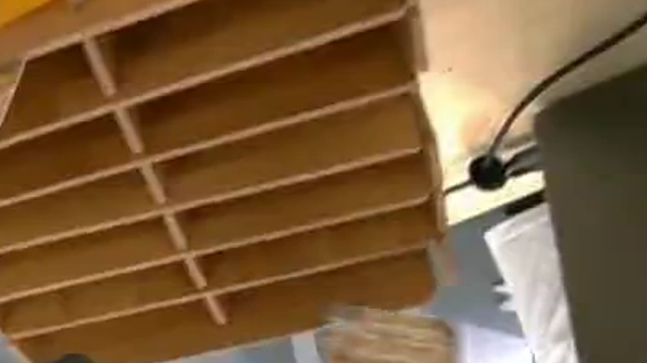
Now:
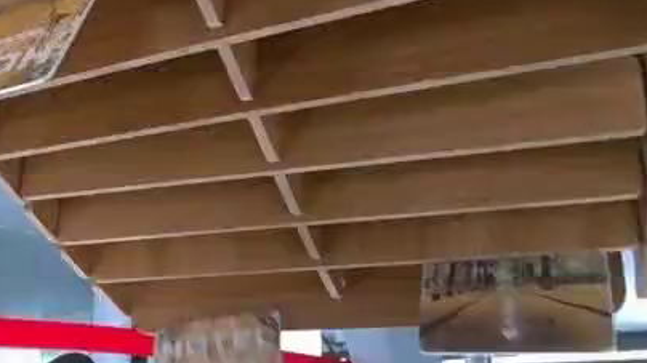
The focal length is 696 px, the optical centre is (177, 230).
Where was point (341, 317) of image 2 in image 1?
[227, 340]
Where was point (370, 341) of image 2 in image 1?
out of view
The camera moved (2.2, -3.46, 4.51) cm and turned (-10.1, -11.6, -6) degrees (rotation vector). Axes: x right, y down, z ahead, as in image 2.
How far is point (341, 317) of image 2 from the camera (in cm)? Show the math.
Match in image 1: (227, 340)
Lens distortion: small
With the camera's turn undone = (227, 340) rotated by (10.1, 11.6, 6) degrees = (365, 230)
Shift in y = 230 - 317 = -87 px
Pixels from centre = 230 - 230 = 0 px
Depth = (focal length · move down - pixels from centre · move ahead) / shift = (696 · (-3.46) - 0 · 4.51) / (-87) = (-2408.16 - 0) / (-87) = -2408.16 / (-87) = 27.7 cm
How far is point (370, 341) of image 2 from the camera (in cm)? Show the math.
Match in image 1: out of view, so can't triangulate
Estimated depth ≈ 144.1 cm
